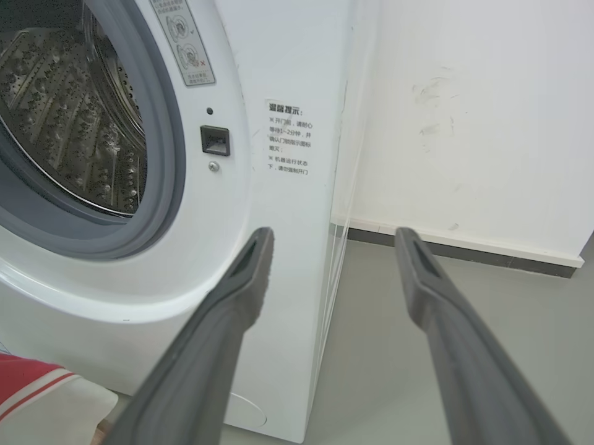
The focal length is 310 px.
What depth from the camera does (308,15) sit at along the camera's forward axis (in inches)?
6.72

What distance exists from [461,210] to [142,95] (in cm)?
82.2

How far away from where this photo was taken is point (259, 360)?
14.41 inches

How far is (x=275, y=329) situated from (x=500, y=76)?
0.74 meters

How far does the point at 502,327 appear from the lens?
67.9 cm

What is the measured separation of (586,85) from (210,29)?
32.94 inches

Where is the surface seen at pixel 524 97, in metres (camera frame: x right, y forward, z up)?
(0.533, 0.651, 0.294)

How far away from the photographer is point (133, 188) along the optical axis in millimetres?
657

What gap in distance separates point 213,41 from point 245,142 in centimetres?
6.9

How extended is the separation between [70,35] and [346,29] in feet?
2.17

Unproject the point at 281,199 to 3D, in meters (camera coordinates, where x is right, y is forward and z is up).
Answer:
(-0.011, 0.239, 0.018)

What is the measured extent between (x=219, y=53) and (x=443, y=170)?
0.73 metres

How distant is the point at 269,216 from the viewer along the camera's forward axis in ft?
0.82

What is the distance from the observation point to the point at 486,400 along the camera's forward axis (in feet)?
0.18

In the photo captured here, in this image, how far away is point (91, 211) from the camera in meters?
0.44

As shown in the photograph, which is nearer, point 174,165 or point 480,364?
point 480,364

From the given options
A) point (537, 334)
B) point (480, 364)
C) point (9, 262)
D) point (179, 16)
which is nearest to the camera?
point (480, 364)

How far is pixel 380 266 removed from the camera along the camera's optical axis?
867mm

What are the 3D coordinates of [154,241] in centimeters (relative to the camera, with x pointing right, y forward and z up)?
(-14.8, 33.4, -2.0)

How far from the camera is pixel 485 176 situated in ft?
2.48

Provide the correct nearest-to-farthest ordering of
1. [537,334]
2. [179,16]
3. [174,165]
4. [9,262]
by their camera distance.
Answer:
[179,16] < [174,165] < [9,262] < [537,334]

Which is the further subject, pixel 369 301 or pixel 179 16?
pixel 369 301

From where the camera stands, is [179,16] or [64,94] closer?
[179,16]
